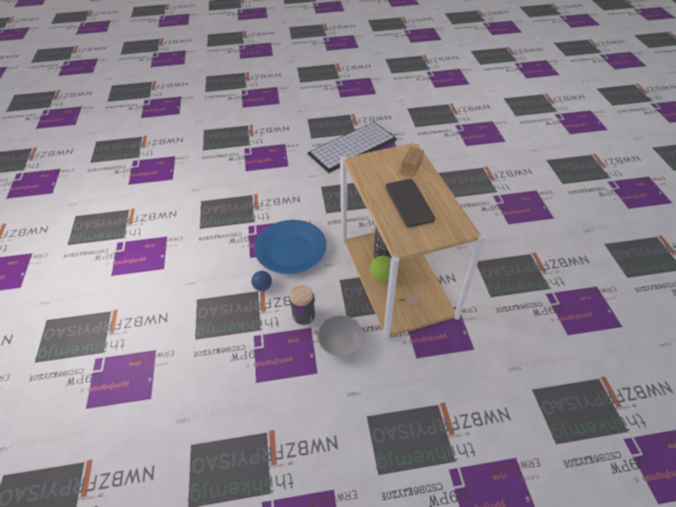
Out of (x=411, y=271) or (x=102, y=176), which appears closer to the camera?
(x=411, y=271)

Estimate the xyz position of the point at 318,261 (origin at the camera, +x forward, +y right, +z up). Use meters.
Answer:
(1.343, -0.056, -0.022)

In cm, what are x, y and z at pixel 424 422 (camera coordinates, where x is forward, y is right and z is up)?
(106.8, 19.3, -37.7)

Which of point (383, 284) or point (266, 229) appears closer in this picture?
point (383, 284)

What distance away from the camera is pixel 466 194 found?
1543 mm

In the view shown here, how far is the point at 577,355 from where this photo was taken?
1.17m

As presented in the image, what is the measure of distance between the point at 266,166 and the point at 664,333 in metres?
1.26

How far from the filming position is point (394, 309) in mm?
1249

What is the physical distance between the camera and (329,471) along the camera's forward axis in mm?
1006

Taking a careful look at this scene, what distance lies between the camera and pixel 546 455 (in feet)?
3.34

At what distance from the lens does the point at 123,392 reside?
1.13m

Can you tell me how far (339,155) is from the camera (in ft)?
5.44

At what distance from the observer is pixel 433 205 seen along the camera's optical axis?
1.07m

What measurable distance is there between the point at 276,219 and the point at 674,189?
1275 millimetres

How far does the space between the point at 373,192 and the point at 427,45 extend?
4.576 feet

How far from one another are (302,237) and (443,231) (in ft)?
1.73

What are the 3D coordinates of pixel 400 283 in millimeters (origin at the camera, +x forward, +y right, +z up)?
(1303, 171, -81)

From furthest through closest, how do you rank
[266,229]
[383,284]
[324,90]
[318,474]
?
1. [324,90]
2. [266,229]
3. [383,284]
4. [318,474]

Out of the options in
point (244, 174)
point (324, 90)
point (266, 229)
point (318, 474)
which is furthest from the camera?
point (324, 90)

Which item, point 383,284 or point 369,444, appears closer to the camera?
point 369,444

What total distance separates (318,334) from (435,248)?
0.38 meters

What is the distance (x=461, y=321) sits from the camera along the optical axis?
4.057ft

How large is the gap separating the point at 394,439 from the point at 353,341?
254 mm
